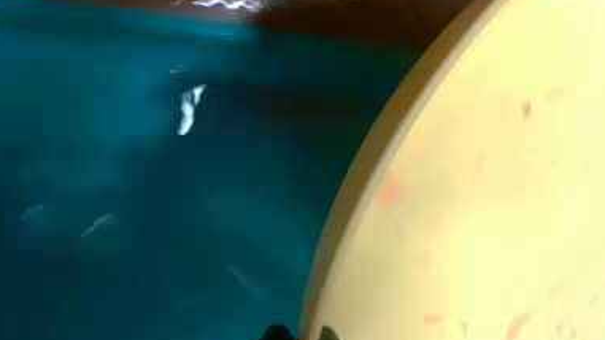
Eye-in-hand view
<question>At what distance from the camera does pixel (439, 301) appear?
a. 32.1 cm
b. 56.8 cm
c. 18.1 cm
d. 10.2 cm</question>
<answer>d</answer>
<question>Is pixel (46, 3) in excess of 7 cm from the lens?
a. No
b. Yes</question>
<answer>b</answer>
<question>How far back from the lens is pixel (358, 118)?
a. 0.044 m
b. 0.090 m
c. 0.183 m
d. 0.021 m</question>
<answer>c</answer>
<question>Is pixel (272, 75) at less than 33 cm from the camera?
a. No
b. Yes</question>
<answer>b</answer>
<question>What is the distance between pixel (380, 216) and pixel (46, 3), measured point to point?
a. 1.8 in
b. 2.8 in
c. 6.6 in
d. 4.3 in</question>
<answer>d</answer>
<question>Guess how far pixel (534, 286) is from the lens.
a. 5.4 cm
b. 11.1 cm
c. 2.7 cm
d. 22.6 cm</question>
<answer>b</answer>
